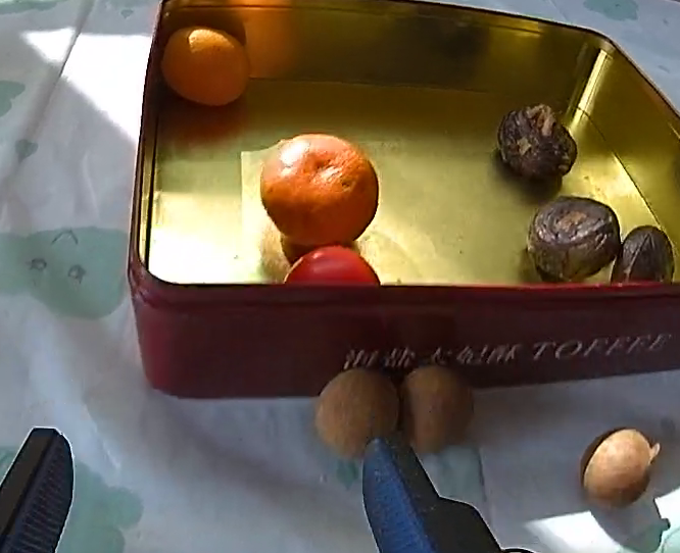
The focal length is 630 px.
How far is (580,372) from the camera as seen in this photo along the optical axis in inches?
8.22

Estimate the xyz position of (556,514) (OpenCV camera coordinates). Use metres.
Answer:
(0.070, 0.073, 0.179)

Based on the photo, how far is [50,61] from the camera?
0.294 meters

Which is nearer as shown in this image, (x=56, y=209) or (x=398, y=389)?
(x=398, y=389)

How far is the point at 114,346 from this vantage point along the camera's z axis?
0.190 m

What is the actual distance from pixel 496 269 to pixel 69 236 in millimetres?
164

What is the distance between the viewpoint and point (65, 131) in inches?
10.11

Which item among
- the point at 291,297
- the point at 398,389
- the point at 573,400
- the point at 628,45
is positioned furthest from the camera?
the point at 628,45

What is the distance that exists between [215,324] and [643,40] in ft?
1.476

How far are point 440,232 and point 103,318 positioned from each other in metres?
0.134

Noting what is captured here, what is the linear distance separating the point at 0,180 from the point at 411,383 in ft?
0.599

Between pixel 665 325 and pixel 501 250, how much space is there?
76 mm

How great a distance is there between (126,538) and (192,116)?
189 millimetres

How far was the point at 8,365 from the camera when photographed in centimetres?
17.7

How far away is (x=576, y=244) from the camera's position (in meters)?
0.223

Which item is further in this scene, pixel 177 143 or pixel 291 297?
pixel 177 143

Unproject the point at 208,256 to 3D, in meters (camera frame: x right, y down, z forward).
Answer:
(-0.047, -0.007, 0.221)

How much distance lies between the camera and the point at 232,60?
26.5 cm

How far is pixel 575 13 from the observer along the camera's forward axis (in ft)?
1.465

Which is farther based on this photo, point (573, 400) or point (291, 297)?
point (573, 400)

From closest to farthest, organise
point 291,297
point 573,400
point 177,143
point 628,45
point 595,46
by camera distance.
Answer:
point 291,297, point 573,400, point 177,143, point 595,46, point 628,45

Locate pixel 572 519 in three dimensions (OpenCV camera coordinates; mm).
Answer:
(76, 75, 179)

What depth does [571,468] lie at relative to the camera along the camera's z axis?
7.50 inches
